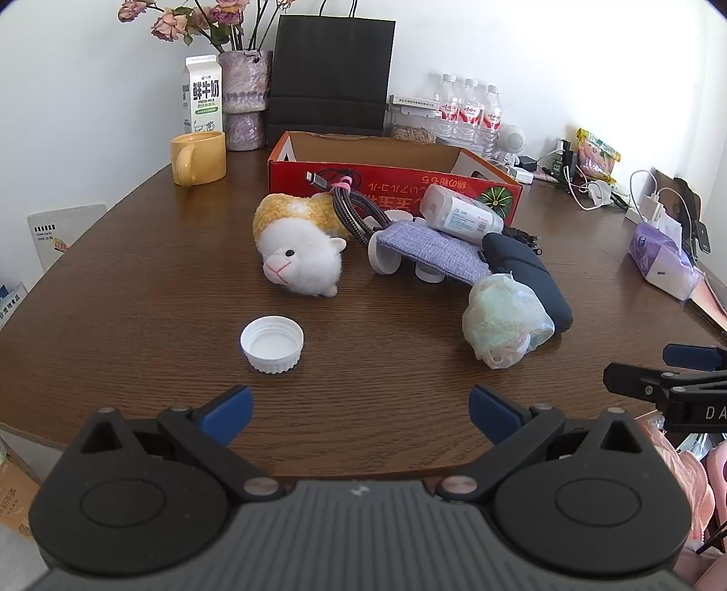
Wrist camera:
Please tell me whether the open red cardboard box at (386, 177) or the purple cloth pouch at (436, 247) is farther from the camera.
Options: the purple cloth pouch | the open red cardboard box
the open red cardboard box

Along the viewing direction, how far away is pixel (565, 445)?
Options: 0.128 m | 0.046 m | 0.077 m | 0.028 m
0.077 m

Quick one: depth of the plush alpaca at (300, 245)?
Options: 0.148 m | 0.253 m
0.253 m

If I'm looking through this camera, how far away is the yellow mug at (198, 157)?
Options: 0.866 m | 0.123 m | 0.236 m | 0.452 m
0.452 m

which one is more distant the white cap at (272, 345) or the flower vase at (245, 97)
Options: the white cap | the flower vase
the flower vase

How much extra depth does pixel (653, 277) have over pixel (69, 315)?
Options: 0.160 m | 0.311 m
0.160 m

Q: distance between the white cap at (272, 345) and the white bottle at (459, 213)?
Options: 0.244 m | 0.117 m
0.244 m

